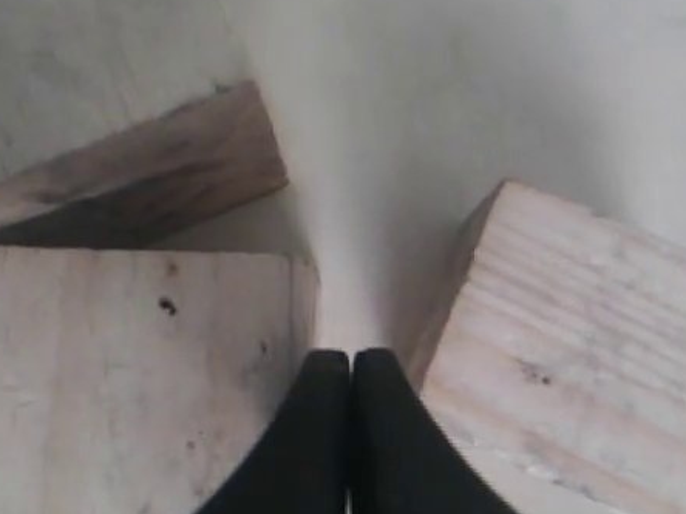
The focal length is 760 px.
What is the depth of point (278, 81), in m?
0.202
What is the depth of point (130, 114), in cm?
11.7
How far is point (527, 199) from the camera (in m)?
0.145
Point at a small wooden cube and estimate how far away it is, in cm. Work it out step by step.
Position in the image: (581, 335)
Edge pixels: (533, 472), (633, 230)
Size in pixels = √((633 − 533)² + (472 − 230)²) = 262 px
Actual size ≈ 4.8 cm
Distance from the camera = focal length × actual size / size in pixels = 760 × 4.8 / 262 = 13.9 cm
